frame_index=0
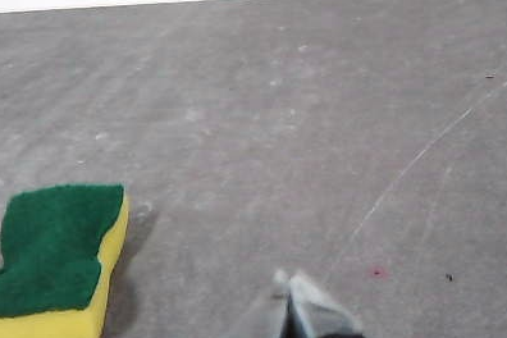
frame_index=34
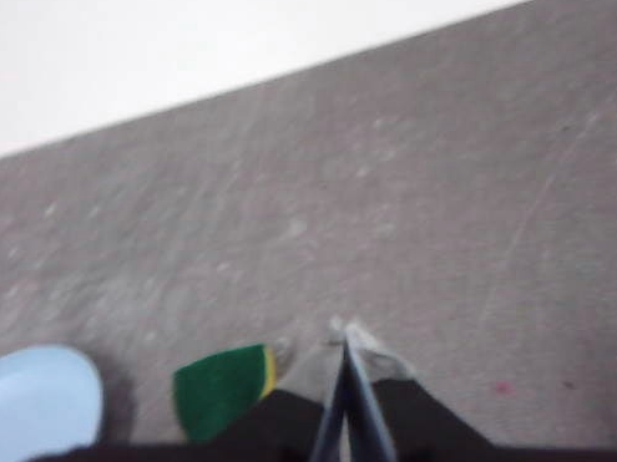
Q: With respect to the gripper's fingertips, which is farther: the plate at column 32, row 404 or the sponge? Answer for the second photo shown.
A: plate
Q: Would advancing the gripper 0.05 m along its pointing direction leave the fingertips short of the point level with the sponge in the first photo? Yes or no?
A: Yes.
